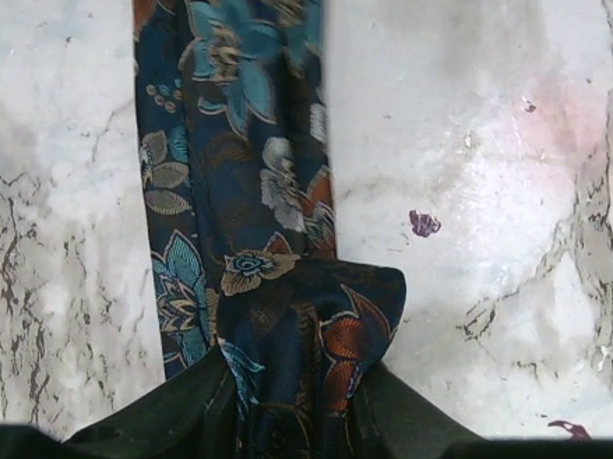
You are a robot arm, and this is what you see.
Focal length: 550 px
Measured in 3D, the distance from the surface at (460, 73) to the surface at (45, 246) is 13.4 centimetres.
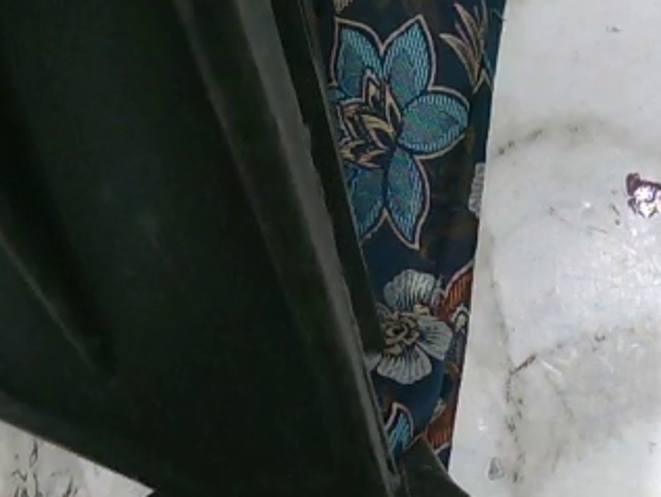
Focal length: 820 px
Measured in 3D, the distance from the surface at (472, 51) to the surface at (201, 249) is 9.9 centimetres.
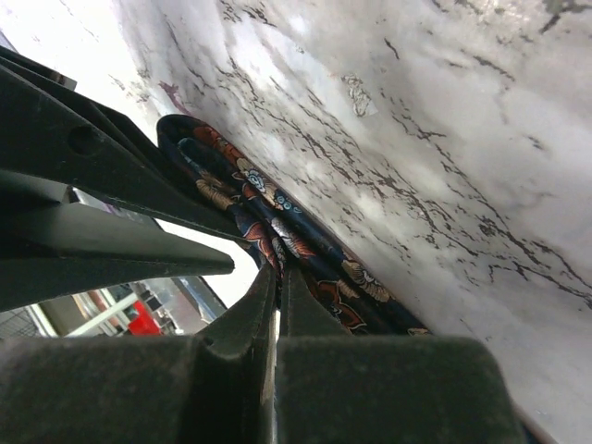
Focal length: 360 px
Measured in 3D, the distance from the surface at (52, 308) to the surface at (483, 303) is 250.1 centimetres.
